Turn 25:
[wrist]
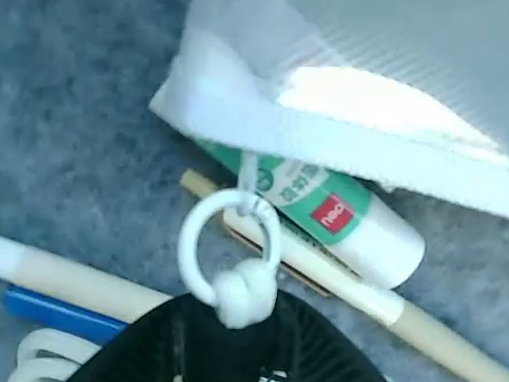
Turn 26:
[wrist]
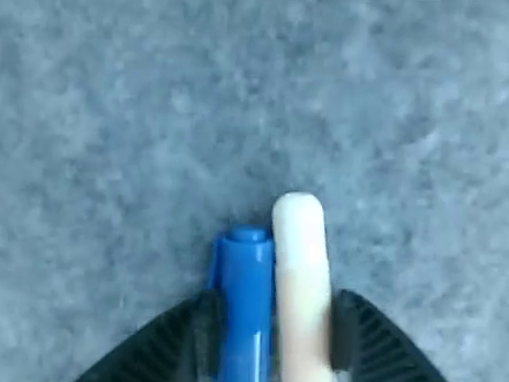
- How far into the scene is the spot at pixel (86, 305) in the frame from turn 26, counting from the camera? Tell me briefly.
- Its depth is about 121 mm.
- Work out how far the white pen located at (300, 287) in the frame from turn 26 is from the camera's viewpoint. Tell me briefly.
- 113 mm.
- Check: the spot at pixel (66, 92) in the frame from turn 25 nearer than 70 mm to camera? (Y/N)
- N
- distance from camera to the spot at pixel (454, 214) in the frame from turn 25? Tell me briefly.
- 153 mm.
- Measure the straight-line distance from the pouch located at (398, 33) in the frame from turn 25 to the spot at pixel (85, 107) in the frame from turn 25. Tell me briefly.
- 84 mm
